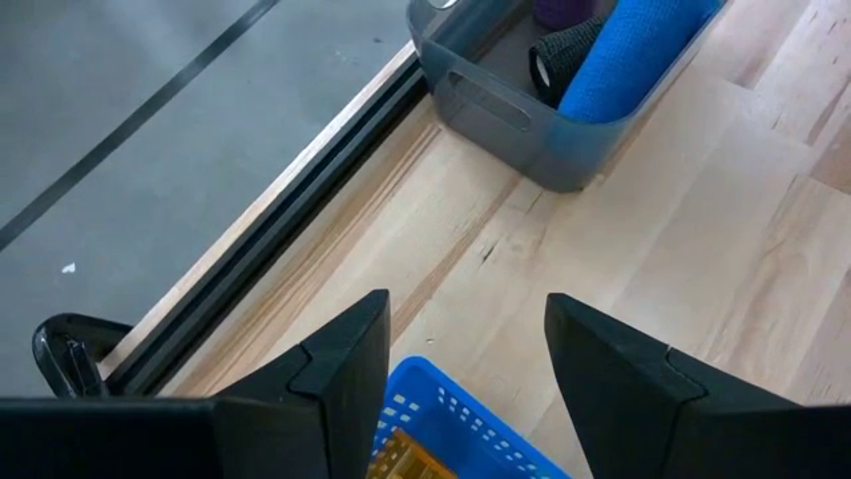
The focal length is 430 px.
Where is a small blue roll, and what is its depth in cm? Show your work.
Location: (652, 27)
Edges: (604, 27), (662, 75)
Apparent size = √((662 − 604)² + (75 − 27)²) = 75 px
Physical size ≈ 4.2 cm
Depth = focal length × physical size ÷ apparent size = 430 × 4.2 ÷ 75 = 24.1 cm
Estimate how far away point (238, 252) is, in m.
0.268
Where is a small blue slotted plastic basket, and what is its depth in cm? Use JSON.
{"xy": [432, 410], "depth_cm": 22.2}
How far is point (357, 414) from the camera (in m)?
0.073
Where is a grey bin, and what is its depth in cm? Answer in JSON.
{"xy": [474, 35], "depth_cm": 31.6}
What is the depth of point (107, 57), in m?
1.662
